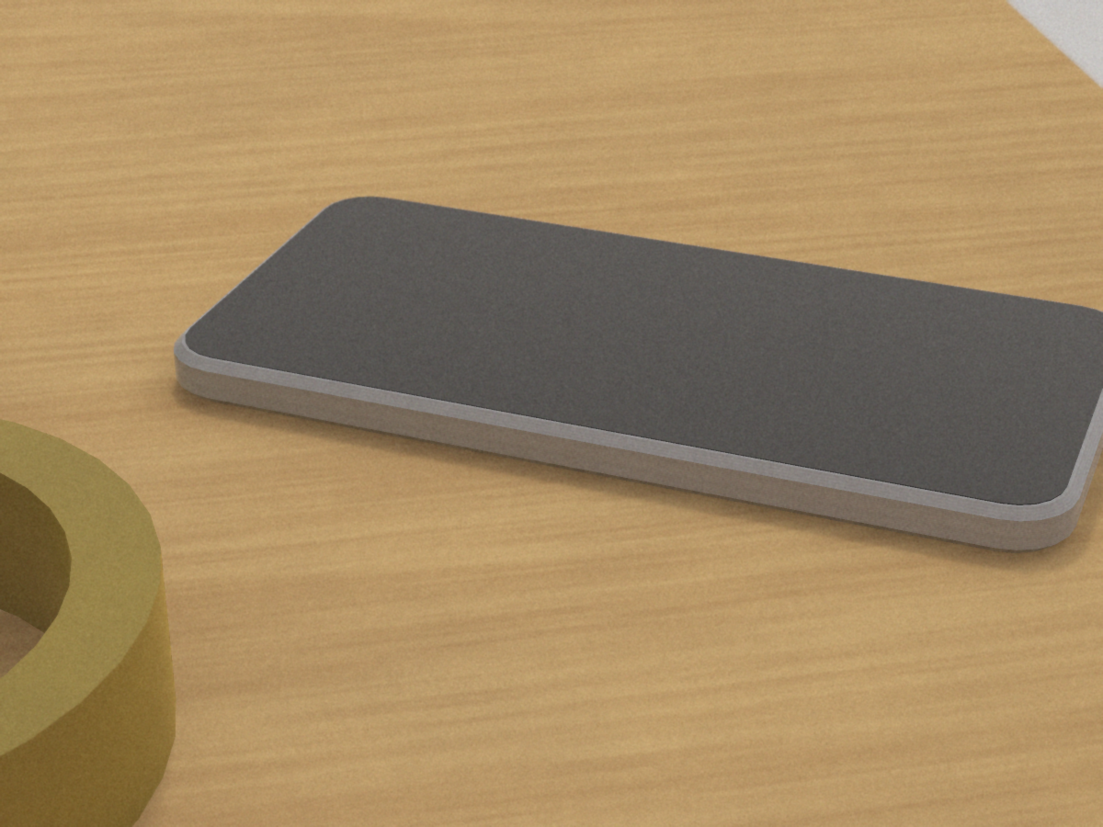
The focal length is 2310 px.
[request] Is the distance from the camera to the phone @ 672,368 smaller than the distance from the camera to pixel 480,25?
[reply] Yes.
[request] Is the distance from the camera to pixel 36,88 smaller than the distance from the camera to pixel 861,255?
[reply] No.
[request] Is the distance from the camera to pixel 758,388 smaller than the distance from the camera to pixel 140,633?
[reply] No.
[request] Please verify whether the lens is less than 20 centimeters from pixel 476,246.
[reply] No.
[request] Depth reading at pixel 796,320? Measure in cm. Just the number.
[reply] 39.1
